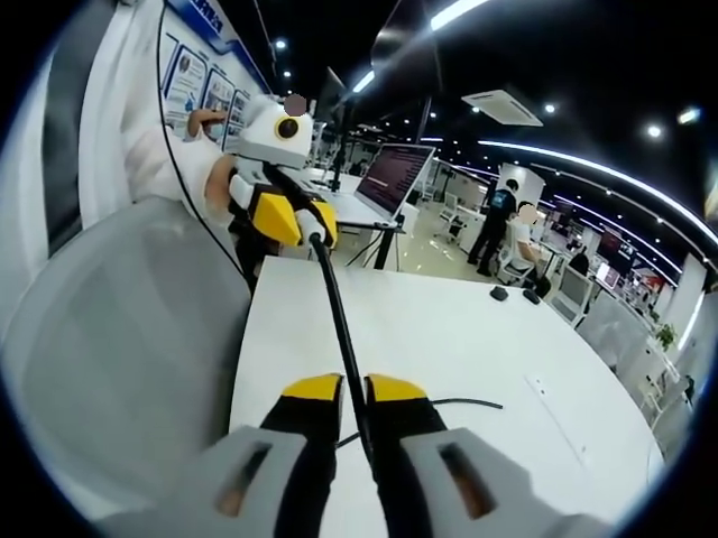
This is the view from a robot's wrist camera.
What is the range offset of the surface at (x=419, y=246) behind the point near (x=309, y=221)? [inches] Roughly is fine. Return JSON.
Answer:
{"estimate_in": 142}
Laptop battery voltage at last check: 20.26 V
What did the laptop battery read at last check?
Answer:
20.26 V
The surface at (x=200, y=186): how much farther than the surface at (x=284, y=229)? [inches] Roughly is fine. Return JSON.
Answer:
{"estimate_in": 3}
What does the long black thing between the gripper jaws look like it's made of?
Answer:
It looks like flexible black rubber or plastic, like cable sheathing.
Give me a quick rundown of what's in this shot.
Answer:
A gripper with yellow-tipped jaws holds a black cable over a white table, with another yellow-and-white gripper device at the cable's far end, an open laptop behind it, and people in a large office in the background.
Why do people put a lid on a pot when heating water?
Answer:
The lid traps heat and steam, so the water boils sooner and uses less energy.
